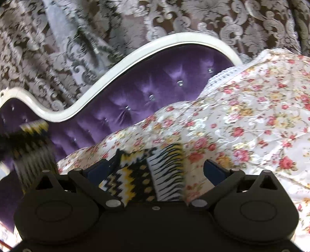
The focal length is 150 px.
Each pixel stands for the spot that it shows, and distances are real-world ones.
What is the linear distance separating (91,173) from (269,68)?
1.472ft

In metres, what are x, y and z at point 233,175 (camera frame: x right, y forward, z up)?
(0.049, 0.077, -0.030)

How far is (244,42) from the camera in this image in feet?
1.130

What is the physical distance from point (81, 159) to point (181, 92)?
378 millimetres

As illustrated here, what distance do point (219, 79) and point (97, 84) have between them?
38.2 cm

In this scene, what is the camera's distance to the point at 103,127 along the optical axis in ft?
1.576

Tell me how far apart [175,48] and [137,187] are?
0.364 metres

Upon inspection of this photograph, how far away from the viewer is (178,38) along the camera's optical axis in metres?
0.366

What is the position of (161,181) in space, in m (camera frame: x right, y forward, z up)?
(0.009, 0.195, -0.079)

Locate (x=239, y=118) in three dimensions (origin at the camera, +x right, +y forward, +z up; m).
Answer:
(0.152, 0.230, 0.014)

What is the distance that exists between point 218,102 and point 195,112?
61mm

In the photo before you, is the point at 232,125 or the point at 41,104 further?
the point at 41,104

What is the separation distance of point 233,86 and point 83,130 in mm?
515

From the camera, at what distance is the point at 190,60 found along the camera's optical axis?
0.373 metres

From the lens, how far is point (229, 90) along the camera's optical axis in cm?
31.6

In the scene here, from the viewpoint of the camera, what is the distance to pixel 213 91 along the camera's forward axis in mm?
357

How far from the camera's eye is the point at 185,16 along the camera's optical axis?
33.6cm

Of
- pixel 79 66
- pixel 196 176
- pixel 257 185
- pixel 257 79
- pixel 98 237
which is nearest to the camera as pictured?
pixel 98 237

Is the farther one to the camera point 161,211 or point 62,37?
point 62,37

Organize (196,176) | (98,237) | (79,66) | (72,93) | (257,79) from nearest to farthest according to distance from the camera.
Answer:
(98,237) → (196,176) → (257,79) → (79,66) → (72,93)

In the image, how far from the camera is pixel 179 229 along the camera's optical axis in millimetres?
42

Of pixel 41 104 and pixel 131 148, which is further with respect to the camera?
pixel 41 104

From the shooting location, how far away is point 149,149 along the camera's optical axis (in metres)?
0.286
